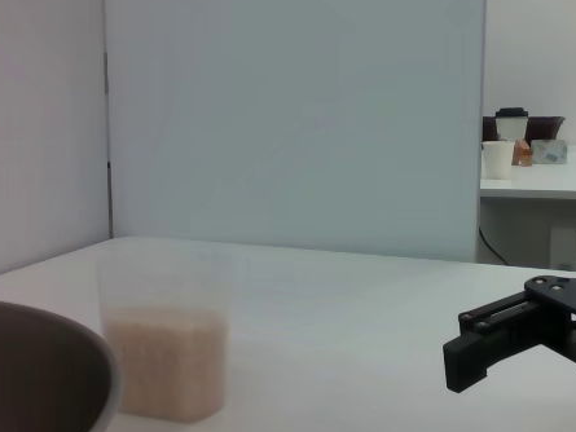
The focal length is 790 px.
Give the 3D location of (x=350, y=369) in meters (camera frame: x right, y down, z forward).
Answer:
(0.037, 0.091, 0.471)

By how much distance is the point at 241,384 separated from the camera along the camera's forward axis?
0.447m

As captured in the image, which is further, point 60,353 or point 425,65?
point 425,65

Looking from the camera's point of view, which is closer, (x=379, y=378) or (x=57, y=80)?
(x=379, y=378)

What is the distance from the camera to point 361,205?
786 mm

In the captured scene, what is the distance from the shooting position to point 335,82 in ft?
2.533

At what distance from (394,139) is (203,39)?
223 mm

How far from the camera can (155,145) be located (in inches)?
33.32

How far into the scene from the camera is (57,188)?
2.564 ft

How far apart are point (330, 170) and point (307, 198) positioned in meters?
0.039

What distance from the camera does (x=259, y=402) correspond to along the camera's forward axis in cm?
42.2

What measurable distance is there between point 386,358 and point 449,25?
37.0 centimetres

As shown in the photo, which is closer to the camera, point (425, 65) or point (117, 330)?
point (117, 330)

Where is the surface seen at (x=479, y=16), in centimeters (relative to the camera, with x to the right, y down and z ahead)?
(17.7, -18.5, 71.9)

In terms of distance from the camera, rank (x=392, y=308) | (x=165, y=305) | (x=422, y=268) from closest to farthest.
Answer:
(x=165, y=305), (x=392, y=308), (x=422, y=268)

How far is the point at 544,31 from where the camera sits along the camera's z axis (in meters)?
1.985

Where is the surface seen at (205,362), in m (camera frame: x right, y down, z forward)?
(-0.041, 0.073, 0.398)

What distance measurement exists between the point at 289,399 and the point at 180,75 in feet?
1.571

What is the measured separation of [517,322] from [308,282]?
36.2 cm

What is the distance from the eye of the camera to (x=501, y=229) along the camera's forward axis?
178.4 cm

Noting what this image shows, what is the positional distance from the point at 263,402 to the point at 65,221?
438 millimetres

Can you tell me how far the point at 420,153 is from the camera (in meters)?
0.758

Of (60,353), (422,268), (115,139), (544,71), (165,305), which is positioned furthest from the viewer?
(544,71)
